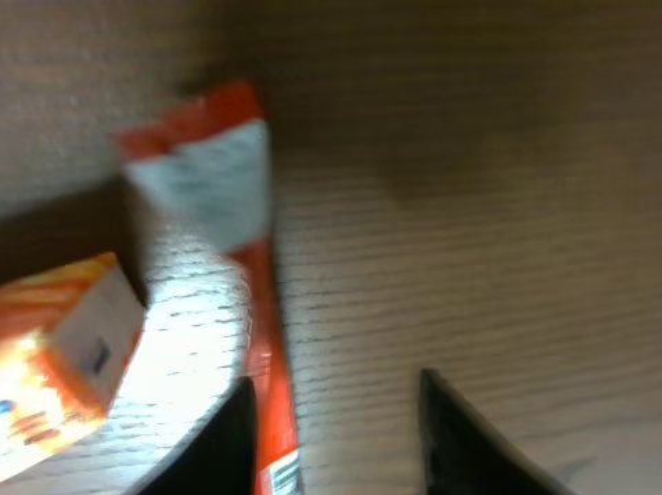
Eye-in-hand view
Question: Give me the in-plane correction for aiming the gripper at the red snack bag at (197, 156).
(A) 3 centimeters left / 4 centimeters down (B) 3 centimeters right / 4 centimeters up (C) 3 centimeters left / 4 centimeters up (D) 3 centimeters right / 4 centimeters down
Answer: C

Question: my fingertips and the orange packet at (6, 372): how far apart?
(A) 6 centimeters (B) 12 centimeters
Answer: A

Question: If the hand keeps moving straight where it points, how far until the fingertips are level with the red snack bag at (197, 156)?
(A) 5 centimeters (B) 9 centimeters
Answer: A

